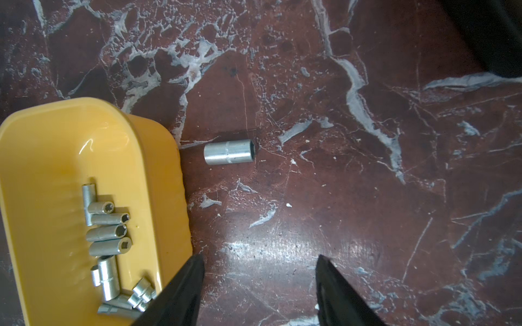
In the real world, the longest dimension of the longer silver socket at (229,152) is about forty-eight millimetres.
The distance of the longer silver socket at (229,152) from the long silver socket at (109,247) is about one hundred eighty-three millimetres.
In camera coordinates, the longer silver socket at (229,152) has a depth of one hundred sixty-nine millimetres.
Relative to the camera, the shallow yellow plastic tray sits at a depth of two hundred twenty millimetres.
